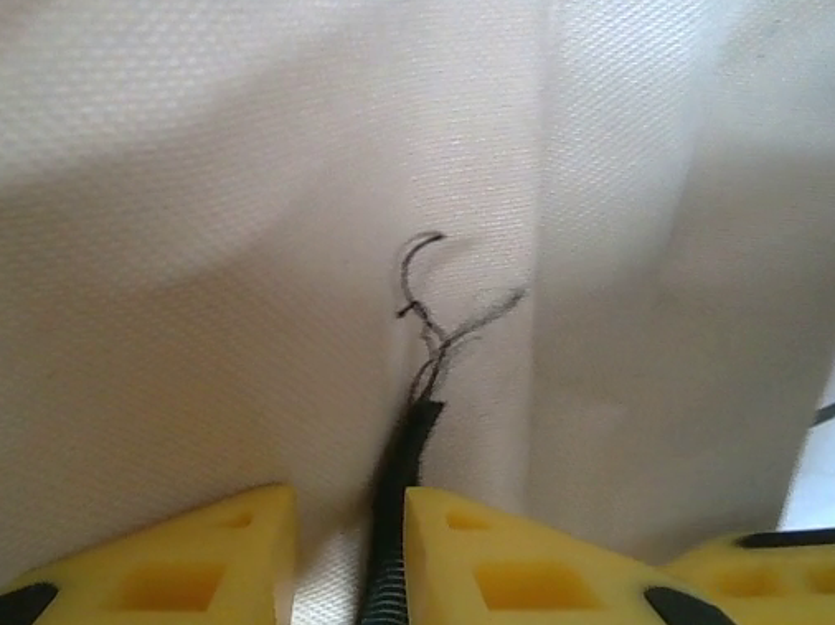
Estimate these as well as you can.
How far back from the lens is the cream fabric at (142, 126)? around 2.6 in
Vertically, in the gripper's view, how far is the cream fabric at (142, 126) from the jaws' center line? 2.2 in up
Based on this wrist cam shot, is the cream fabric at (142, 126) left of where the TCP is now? yep
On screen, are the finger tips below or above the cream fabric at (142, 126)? below
